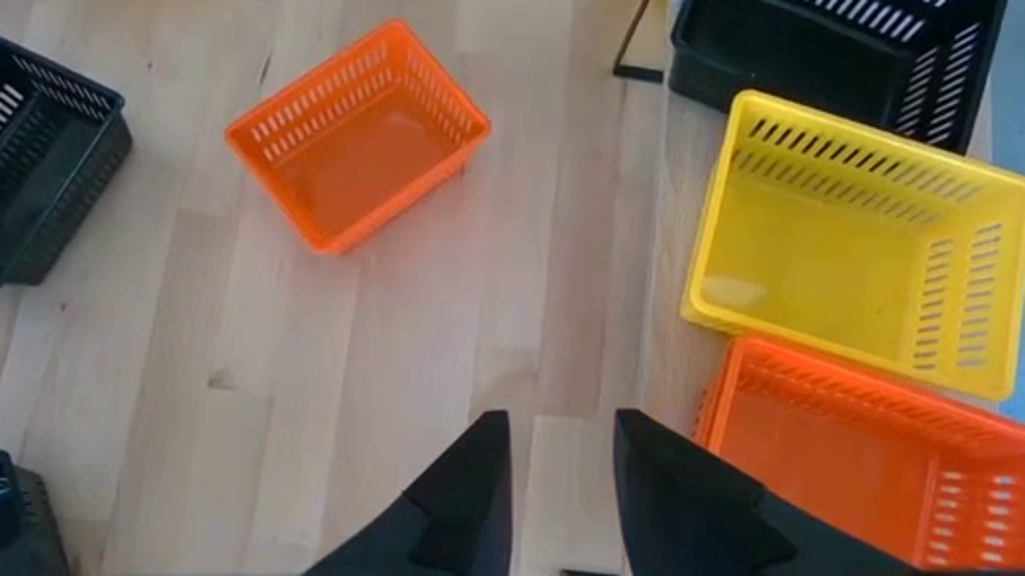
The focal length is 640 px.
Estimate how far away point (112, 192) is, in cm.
47.6
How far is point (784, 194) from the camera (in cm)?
35.3
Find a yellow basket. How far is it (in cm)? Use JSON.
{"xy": [863, 241], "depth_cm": 35.1}
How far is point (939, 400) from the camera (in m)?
0.285
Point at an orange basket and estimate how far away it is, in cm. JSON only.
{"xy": [371, 128], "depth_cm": 50.0}
